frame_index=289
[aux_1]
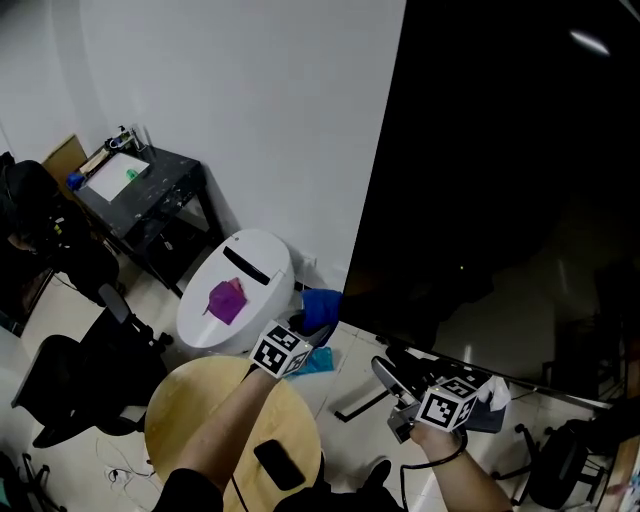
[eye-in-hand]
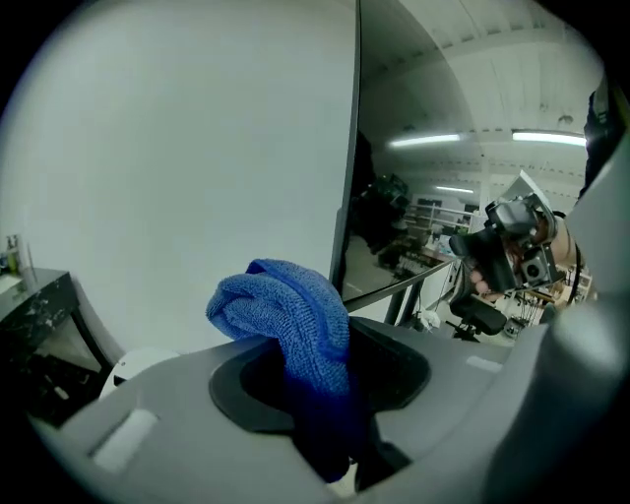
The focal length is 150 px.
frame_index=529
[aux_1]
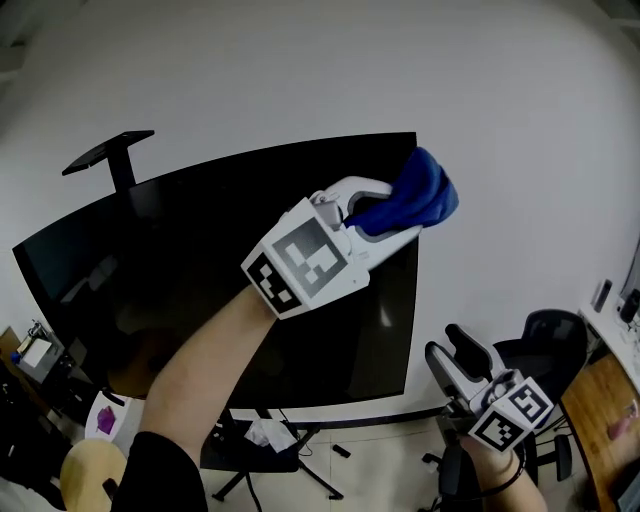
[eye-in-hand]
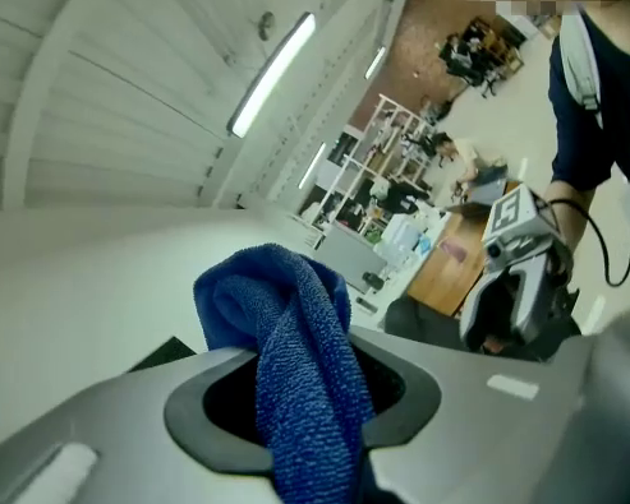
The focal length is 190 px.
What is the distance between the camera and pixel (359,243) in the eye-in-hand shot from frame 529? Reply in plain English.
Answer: It's roughly 213.3cm from the lens.
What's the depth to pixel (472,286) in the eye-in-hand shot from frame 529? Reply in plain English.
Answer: Looks like 94.0cm.
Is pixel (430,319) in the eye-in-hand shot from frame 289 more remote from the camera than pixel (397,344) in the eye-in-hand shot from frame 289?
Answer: Yes
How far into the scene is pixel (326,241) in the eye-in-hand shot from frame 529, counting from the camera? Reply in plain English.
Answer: Roughly 224.3cm from the viewpoint.
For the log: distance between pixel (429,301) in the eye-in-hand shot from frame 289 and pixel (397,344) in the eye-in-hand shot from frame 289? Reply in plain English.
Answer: Approximately 205.0cm.
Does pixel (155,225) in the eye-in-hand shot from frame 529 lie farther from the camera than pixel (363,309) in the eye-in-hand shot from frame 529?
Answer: No
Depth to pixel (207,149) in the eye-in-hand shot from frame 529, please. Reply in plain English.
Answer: 148.7cm or so.
